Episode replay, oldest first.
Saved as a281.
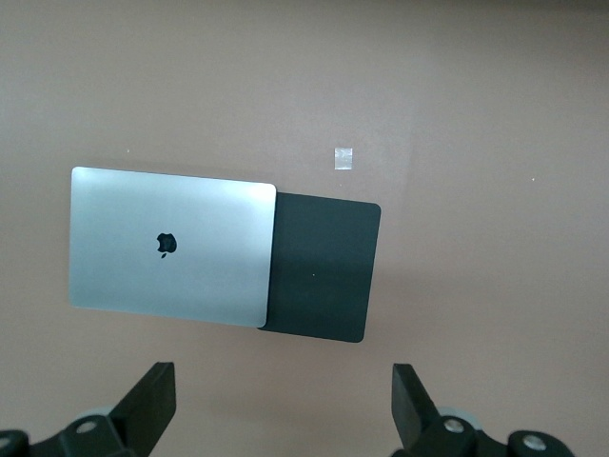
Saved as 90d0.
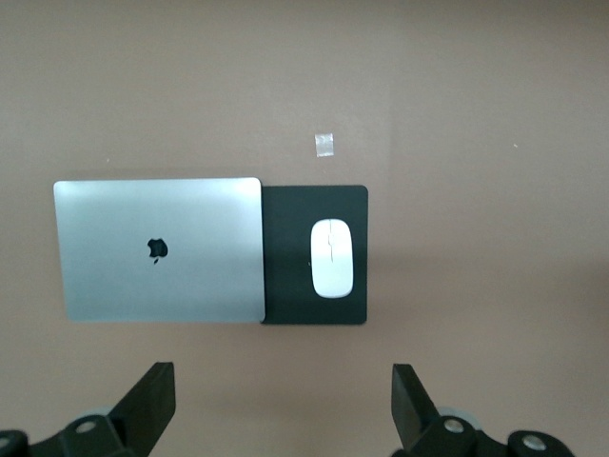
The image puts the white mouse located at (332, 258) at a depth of 0.54 m.
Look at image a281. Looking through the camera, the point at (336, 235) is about 0.53 m away.
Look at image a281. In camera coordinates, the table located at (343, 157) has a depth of 0.52 m.
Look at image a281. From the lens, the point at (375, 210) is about 0.52 m away.
